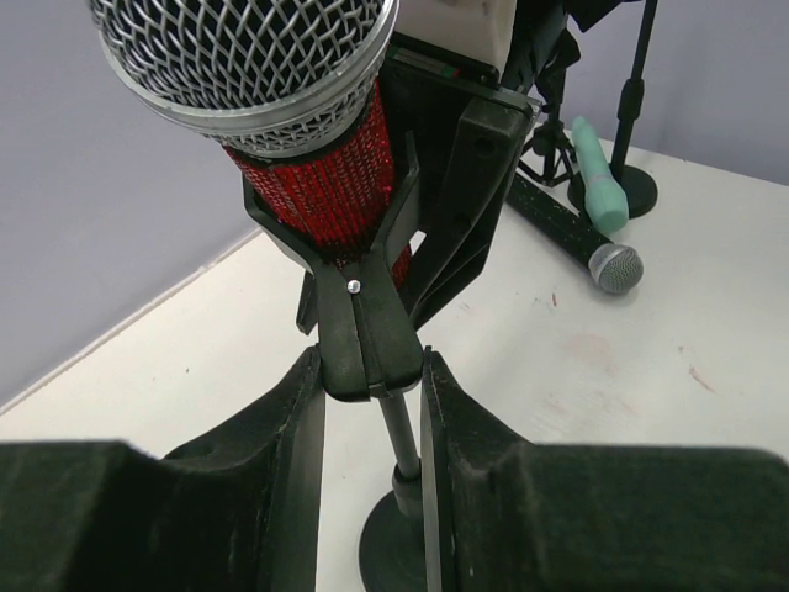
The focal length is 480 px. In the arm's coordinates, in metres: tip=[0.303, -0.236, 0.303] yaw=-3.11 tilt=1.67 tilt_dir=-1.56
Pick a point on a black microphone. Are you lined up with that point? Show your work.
Black microphone: at (614, 265)
Going straight down, the gripper lands at: (377, 362)
Gap right in the picture ≈ 0.200 m
Gap up in the picture ≈ 0.283 m
Picture right, in the arm's axes = (cos(yaw), sin(yaw)) = (cos(-3.11), sin(-3.11)) = (-1.000, -0.032)
Picture up, in the arm's axes = (-sin(yaw), cos(yaw)) = (0.032, -1.000)
Move = gap right * picture right + gap up * picture up = 0.200 * (-1.000, -0.032) + 0.283 * (0.032, -1.000) = (-0.191, -0.289) m
Target = tip + move = (0.303, -0.236) + (-0.191, -0.289) = (0.112, -0.525) m
Distance to move = sqrt((-0.191)^2 + (-0.289)^2) = 0.346 m
Lined up (within 0.02 m)? 0.346 >= 0.02, so no
